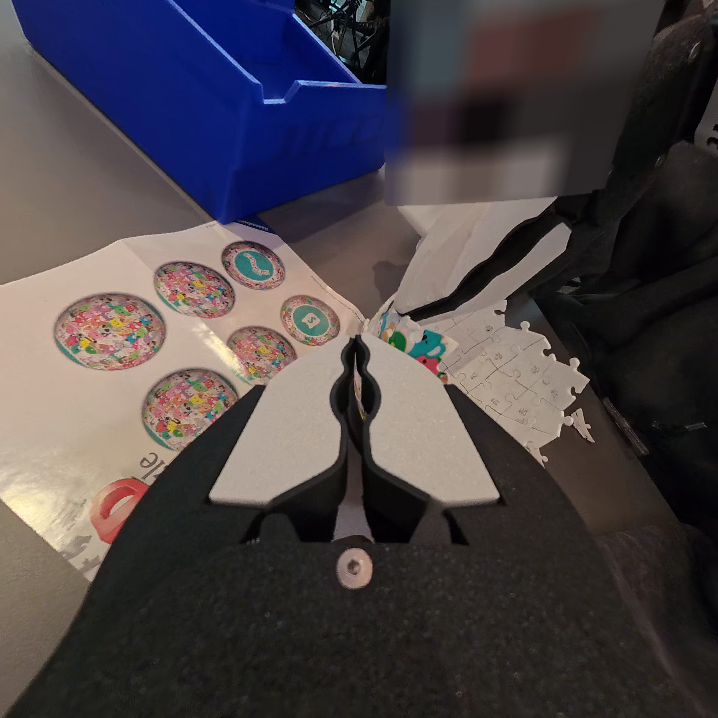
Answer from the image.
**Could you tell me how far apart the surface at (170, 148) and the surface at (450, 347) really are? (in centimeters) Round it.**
23 centimeters

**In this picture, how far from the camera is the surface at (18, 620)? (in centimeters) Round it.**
10 centimeters

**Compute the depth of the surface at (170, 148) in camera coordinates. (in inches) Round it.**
8 inches

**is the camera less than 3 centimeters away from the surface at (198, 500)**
nope

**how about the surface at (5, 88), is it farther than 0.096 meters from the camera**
yep

